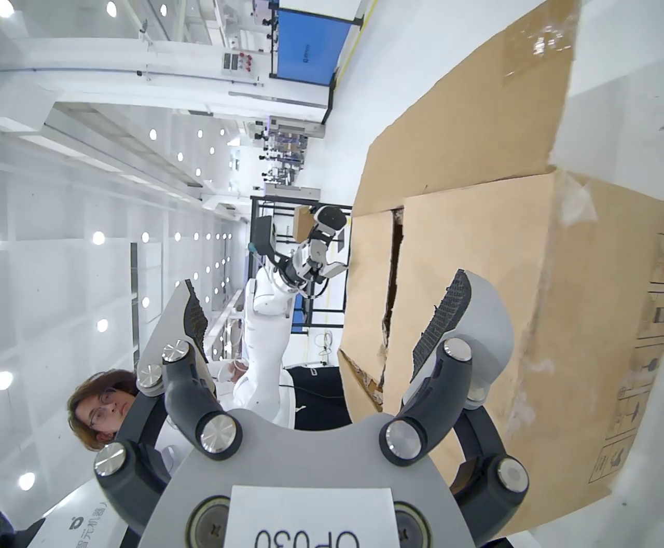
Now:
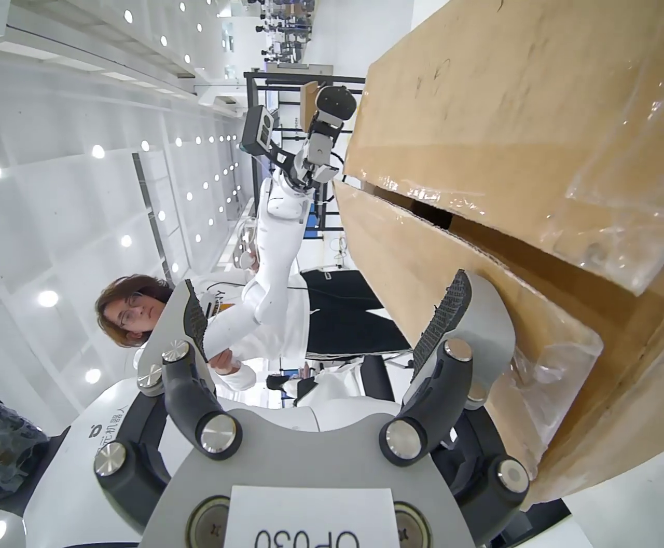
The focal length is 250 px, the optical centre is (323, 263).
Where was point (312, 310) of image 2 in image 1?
[298, 407]
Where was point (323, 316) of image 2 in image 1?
[308, 414]
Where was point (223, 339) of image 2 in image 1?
hidden
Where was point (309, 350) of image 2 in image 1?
hidden
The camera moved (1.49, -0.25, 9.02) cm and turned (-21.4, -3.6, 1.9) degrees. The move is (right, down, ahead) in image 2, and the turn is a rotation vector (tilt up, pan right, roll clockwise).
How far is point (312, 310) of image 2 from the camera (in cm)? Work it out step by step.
Match in image 1: (298, 407)
Lens distortion: small
Corrected for the turn = (298, 407) rotated by (21.4, 3.6, -1.9) degrees = (319, 301)
Shift in y = 301 − 310 = -9 px, too small to triangulate
Depth ≈ 86.4 cm
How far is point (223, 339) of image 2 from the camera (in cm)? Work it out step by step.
Match in image 1: hidden, so can't triangulate
Depth ≈ 64.3 cm
